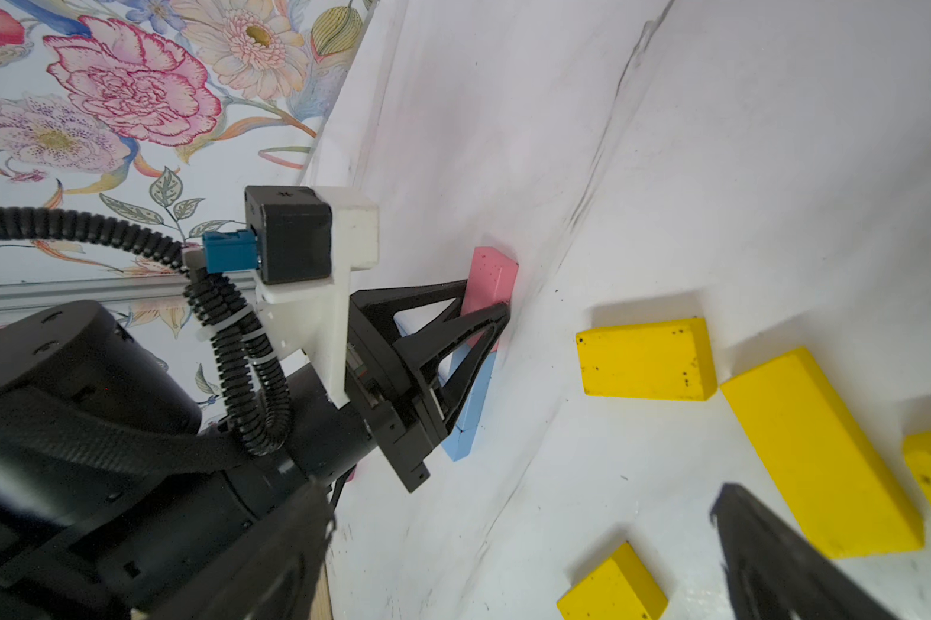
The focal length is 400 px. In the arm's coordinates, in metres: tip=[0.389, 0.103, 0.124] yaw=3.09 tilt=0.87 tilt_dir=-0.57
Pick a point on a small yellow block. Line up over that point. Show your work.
Small yellow block: at (651, 360)
Going straight down, the gripper lands at: (693, 404)
Gap right in the image ~ -0.019 m
Gap up in the image ~ 0.014 m
Image right, in the arm's axes = (cos(yaw), sin(yaw)) = (cos(3.09), sin(3.09)) = (-0.999, 0.052)
Image up, in the arm's axes = (-sin(yaw), cos(yaw)) = (-0.052, -0.999)
Move = gap right * image right + gap up * image up = -0.019 * (-0.999, 0.052) + 0.014 * (-0.052, -0.999) = (0.018, -0.015) m
Goal = tip + move = (0.389, 0.103) + (0.018, -0.015) = (0.407, 0.088) m
Length of the move = sqrt(0.018**2 + (-0.015)**2) = 0.023 m
Lined up before moving (within 0.02 m)? 0.023 >= 0.02, so no
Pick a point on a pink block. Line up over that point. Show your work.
Pink block: at (493, 269)
Going straight down, the gripper lands at: (693, 404)
Gap right in the image ~ -0.124 m
Gap up in the image ~ 0.048 m
Image right, in the arm's axes = (cos(yaw), sin(yaw)) = (cos(3.09), sin(3.09)) = (-0.999, 0.052)
Image up, in the arm's axes = (-sin(yaw), cos(yaw)) = (-0.052, -0.999)
Move = gap right * image right + gap up * image up = -0.124 * (-0.999, 0.052) + 0.048 * (-0.052, -0.999) = (0.121, -0.054) m
Goal = tip + move = (0.389, 0.103) + (0.121, -0.054) = (0.510, 0.049) m
Length of the move = sqrt(0.121**2 + (-0.054)**2) = 0.133 m
Lined up before moving (within 0.02 m)? 0.133 >= 0.02, so no
